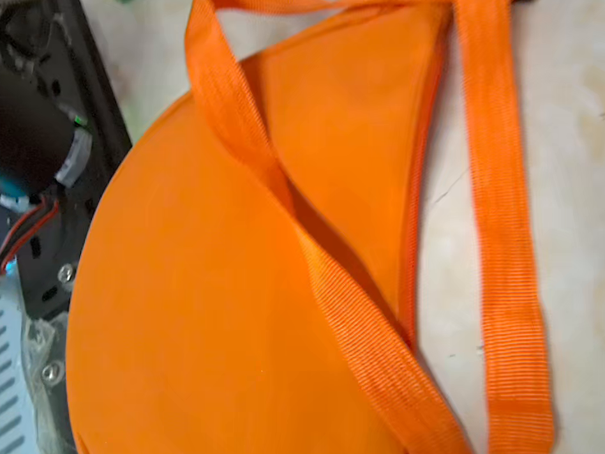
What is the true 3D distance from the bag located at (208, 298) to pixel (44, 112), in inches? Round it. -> 6 inches
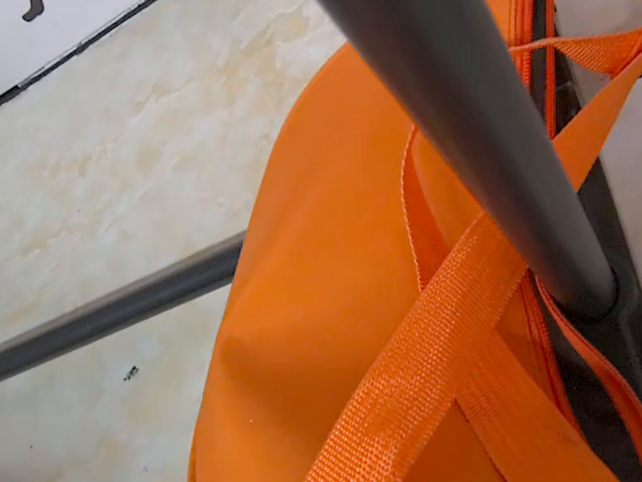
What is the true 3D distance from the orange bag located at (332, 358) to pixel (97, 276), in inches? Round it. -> 11 inches
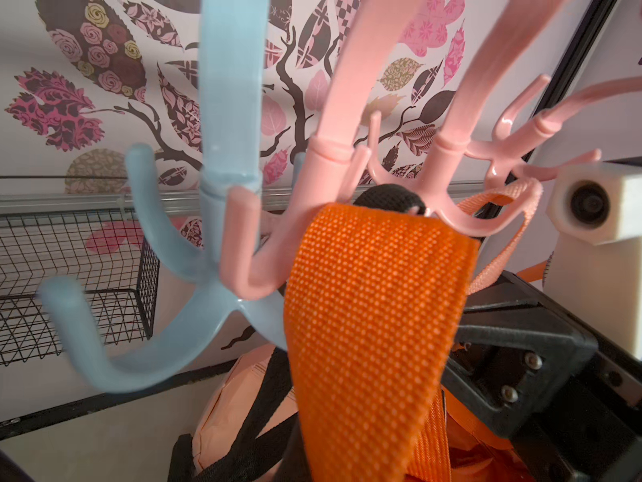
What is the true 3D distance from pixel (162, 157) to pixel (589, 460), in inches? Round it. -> 19 inches
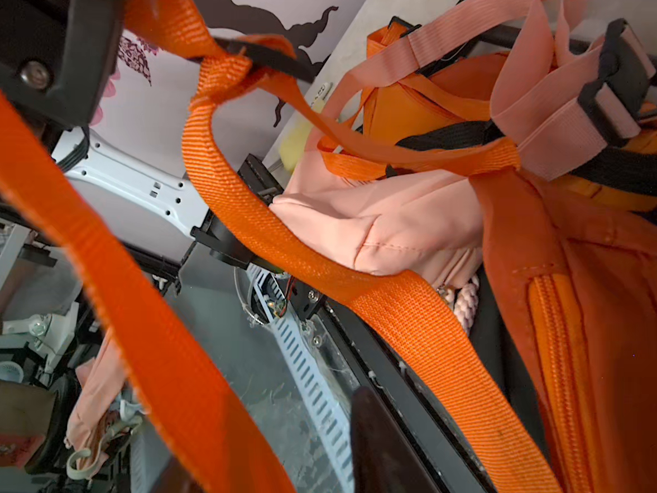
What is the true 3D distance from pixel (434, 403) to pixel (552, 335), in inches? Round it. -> 8 inches
